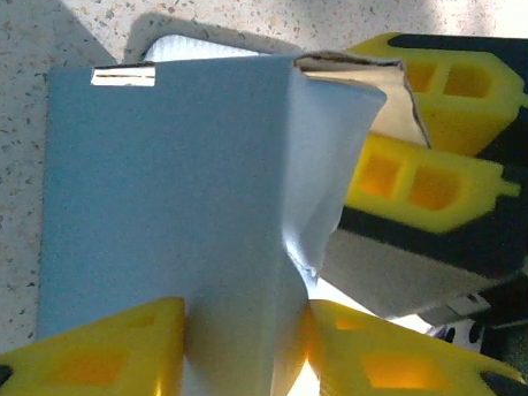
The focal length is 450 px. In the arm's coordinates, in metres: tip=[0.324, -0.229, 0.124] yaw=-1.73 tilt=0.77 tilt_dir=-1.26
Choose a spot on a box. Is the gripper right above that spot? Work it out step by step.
Box: pixel (157, 193)
Going straight down, the gripper lands at: (242, 322)
Error right in the picture ≈ -0.007 m
Error up in the picture ≈ 0.024 m
Picture right, in the arm's axes = (cos(yaw), sin(yaw)) = (cos(-1.73), sin(-1.73)) = (-0.159, -0.987)
Picture up, in the arm's axes = (-sin(yaw), cos(yaw)) = (0.987, -0.159)
Move = error right × picture right + error up × picture up = -0.007 × (-0.159, -0.987) + 0.024 × (0.987, -0.159) = (0.025, 0.003) m
New position = tip + move = (0.324, -0.229) + (0.025, 0.003) = (0.349, -0.226) m
Distance to move = √(0.025² + 0.003²) = 0.025 m
Lined up (within 0.02 m)? 0.025 ≥ 0.02, so no
